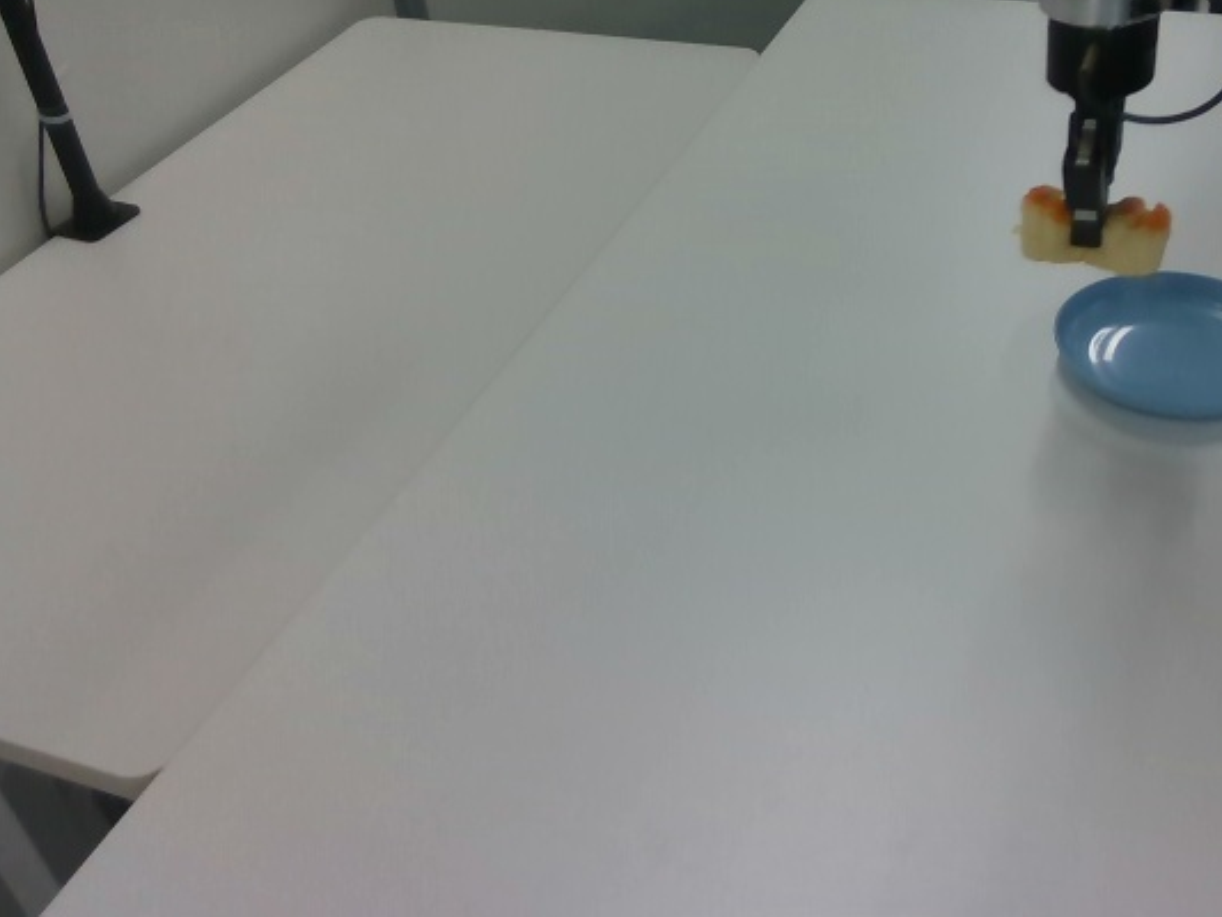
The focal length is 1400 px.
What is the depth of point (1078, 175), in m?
0.970
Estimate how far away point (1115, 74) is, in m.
0.948
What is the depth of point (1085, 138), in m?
0.972
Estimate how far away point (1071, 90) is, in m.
0.965
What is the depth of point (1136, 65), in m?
0.948
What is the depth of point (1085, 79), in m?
0.955
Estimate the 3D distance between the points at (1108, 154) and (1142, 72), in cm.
6.7
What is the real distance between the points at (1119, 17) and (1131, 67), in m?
0.043
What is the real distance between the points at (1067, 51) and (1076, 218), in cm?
14.0
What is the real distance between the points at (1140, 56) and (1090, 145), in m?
0.067
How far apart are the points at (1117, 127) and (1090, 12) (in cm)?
9.8
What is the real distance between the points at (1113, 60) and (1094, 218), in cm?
13.0
